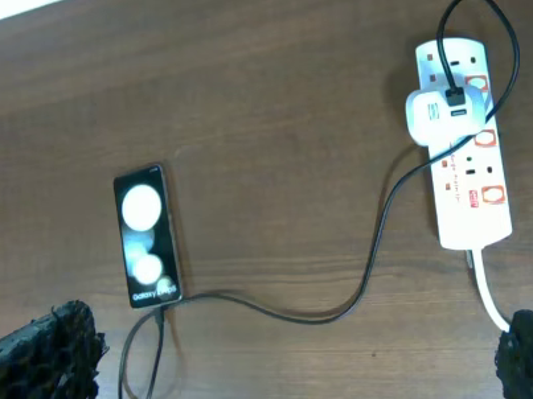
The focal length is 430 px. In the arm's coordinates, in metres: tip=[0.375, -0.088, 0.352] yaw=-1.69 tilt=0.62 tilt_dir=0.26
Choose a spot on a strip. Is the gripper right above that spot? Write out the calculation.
Strip: at (474, 179)
Where the gripper would land: (398, 253)
Offset right in the picture: about 0.074 m
Offset up in the picture: about 0.072 m
Picture right, in the arm's axes = (cos(yaw), sin(yaw)) = (cos(-1.69), sin(-1.69)) = (-0.119, -0.993)
Picture up, in the arm's axes = (-sin(yaw), cos(yaw)) = (0.993, -0.119)
Move = offset right * picture right + offset up * picture up = 0.074 * (-0.119, -0.993) + 0.072 * (0.993, -0.119) = (0.063, -0.082) m
Goal = tip + move = (0.375, -0.088) + (0.063, -0.082) = (0.438, -0.170) m
Distance to move = sqrt(0.063^2 + (-0.082)^2) = 0.103 m
Lined up (within 0.02 m)? 0.103 >= 0.02, so no
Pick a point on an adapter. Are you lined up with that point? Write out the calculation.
Adapter: at (430, 112)
Where the gripper would land: (398, 253)
Offset right in the picture: about 0.036 m
Offset up in the picture: about 0.129 m
Picture right, in the arm's axes = (cos(yaw), sin(yaw)) = (cos(-1.69), sin(-1.69)) = (-0.119, -0.993)
Picture up, in the arm's axes = (-sin(yaw), cos(yaw)) = (0.993, -0.119)
Move = offset right * picture right + offset up * picture up = 0.036 * (-0.119, -0.993) + 0.129 * (0.993, -0.119) = (0.124, -0.051) m
Goal = tip + move = (0.375, -0.088) + (0.124, -0.051) = (0.499, -0.139) m
Distance to move = sqrt(0.124^2 + (-0.051)^2) = 0.134 m
Lined up (within 0.02 m)? 0.134 >= 0.02, so no
